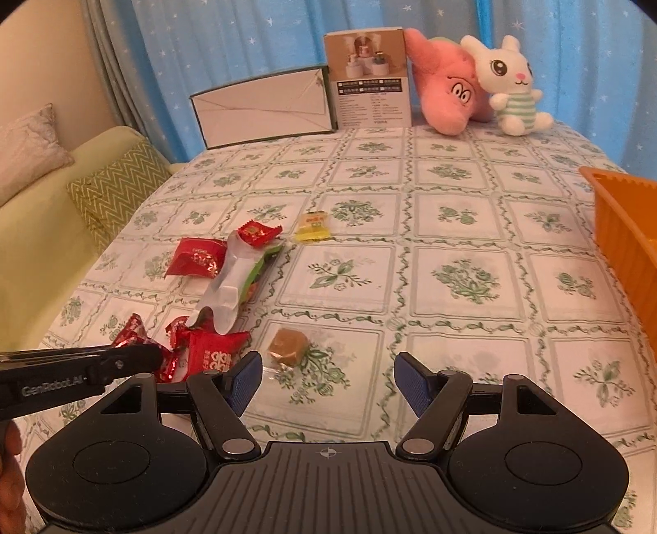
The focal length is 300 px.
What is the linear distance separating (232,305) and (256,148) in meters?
0.392

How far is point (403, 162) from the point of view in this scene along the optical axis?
1.188ft

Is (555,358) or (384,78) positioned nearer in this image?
(555,358)

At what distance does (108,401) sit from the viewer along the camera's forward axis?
0.064 metres

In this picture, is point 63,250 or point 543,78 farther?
point 63,250

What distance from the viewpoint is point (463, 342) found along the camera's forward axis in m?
0.182

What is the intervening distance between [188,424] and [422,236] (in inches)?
9.18

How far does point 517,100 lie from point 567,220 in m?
0.262

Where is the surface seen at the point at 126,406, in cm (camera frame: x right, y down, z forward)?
(-5.7, 3.5, 6.9)

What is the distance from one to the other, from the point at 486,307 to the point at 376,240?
11.4cm

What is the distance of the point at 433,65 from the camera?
39.6cm

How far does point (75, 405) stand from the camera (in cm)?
18.5

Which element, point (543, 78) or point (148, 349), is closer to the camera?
point (148, 349)

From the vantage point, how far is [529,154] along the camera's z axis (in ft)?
1.158

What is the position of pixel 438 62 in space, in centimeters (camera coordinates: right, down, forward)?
(18.6, -37.1, 39.1)

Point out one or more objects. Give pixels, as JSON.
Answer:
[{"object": "clear-wrapped brown candy", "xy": [286, 346]}]

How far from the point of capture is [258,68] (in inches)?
30.10

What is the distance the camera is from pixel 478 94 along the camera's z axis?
16.05 inches
